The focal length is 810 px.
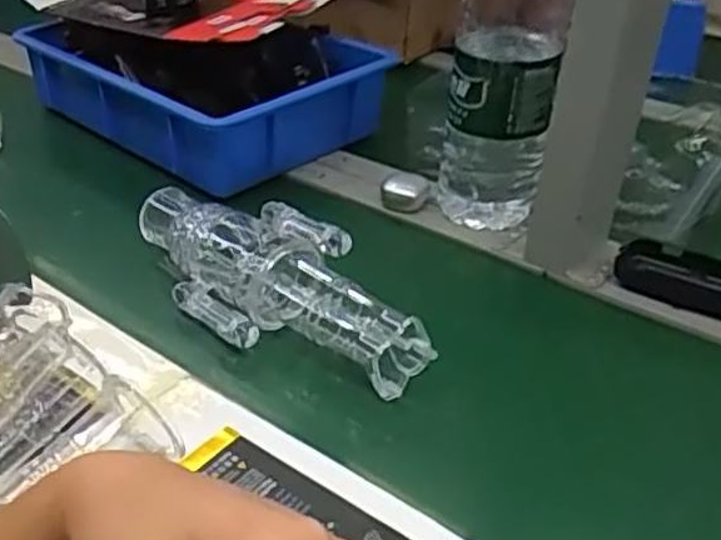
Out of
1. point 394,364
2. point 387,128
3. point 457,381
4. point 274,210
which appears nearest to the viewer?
point 394,364

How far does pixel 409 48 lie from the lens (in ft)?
3.711

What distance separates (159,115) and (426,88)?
0.301 m

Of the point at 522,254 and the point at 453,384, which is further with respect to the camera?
the point at 453,384

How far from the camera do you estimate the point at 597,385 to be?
0.835 metres

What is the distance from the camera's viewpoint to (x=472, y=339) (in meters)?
0.824

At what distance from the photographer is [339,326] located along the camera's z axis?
23.74 inches

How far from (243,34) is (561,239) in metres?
0.381

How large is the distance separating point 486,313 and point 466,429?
0.152m

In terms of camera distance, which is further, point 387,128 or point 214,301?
point 387,128

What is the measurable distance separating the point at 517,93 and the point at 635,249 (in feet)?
0.542

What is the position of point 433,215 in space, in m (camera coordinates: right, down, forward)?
(0.068, -0.052, 0.811)

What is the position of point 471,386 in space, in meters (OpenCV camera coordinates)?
(0.111, 0.121, 0.858)

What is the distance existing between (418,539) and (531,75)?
0.403 metres

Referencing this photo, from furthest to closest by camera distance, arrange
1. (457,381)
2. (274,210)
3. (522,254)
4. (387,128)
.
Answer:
(387,128) > (457,381) > (522,254) > (274,210)

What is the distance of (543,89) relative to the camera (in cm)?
71.3

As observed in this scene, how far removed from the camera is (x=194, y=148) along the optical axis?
2.641 feet

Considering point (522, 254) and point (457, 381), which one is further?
point (457, 381)

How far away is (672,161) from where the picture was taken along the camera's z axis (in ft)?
2.897

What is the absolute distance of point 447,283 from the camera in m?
0.787

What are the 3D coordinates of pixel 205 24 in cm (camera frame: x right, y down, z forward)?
(-16.4, -25.9, 85.2)

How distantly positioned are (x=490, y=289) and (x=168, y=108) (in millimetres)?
354

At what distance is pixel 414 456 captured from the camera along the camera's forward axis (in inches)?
35.84
